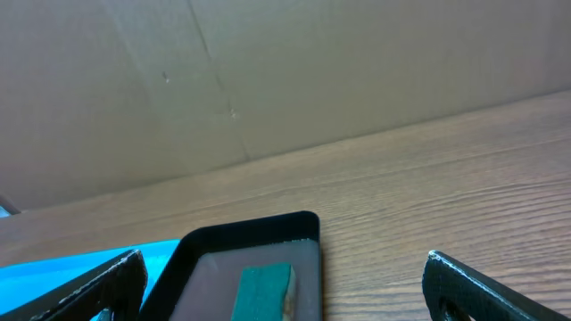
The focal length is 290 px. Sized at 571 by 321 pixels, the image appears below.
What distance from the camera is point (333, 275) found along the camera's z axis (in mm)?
315

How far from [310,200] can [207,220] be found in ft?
0.581

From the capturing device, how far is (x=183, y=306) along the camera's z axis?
1.083ft

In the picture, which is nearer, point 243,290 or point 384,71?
point 243,290

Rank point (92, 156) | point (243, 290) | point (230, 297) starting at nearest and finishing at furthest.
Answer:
point (243, 290) → point (230, 297) → point (92, 156)

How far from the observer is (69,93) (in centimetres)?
60.9

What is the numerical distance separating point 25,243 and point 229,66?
56.6cm

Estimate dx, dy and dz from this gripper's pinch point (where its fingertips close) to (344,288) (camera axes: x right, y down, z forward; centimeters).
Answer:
(6.4, 9.8, 20.1)

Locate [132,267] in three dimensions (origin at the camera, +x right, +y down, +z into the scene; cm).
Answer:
(-4.6, 3.3, 8.8)

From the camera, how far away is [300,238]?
1.225 feet

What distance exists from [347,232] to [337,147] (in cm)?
25.7

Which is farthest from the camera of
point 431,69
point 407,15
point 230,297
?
point 431,69

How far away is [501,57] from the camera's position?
0.519 m

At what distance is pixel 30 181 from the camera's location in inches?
28.96

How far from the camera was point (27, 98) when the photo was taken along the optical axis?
0.623m

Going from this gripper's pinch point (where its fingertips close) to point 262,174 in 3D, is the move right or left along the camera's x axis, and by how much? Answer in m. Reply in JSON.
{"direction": "left", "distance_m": 0.040}

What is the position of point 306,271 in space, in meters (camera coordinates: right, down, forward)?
(0.027, 0.127, 0.328)

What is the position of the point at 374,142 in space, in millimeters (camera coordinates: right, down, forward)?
(180, -34, 569)

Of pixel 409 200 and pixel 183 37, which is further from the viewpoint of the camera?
pixel 183 37

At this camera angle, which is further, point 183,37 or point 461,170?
point 183,37

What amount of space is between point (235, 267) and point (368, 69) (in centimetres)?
42.1

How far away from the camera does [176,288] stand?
0.345 meters

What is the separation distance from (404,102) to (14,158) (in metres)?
0.915

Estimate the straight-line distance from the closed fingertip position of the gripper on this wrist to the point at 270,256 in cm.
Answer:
28.5

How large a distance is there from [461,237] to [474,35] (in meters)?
0.388

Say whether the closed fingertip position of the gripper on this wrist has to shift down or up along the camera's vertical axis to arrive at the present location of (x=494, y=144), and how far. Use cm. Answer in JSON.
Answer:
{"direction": "up", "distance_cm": 5.9}

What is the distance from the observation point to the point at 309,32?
523 millimetres
